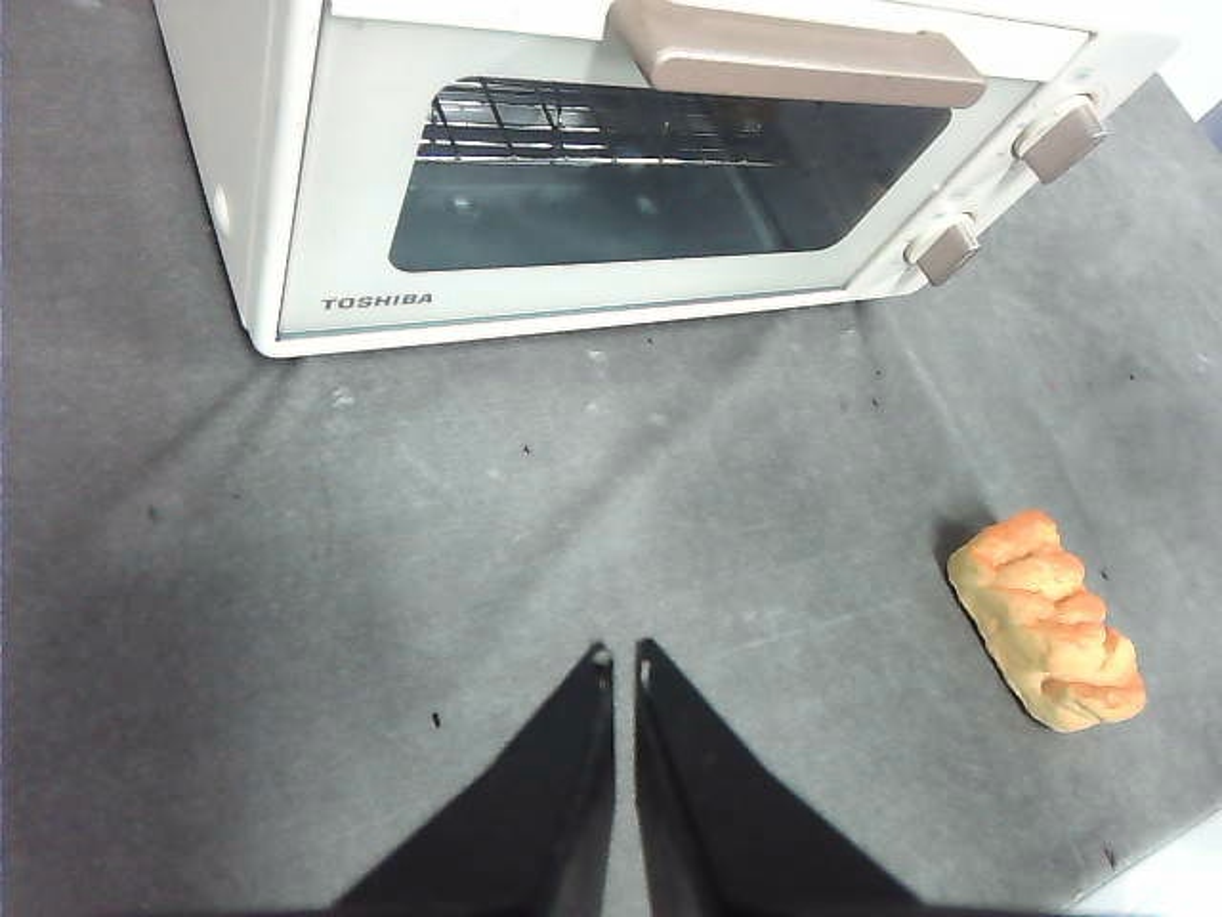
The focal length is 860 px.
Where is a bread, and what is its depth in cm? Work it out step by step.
Position in the image: (1066, 663)
Endpoints: (995, 661), (1099, 596)
Apparent size = sqrt((1099 - 995)**2 + (661 - 596)**2) = 123 px
Actual size ~ 5.7 cm
Depth = focal length * actual size / apparent size = 860 * 5.7 / 123 = 39.9 cm
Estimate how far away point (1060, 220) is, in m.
0.684
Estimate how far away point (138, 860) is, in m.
0.257
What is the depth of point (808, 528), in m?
0.427
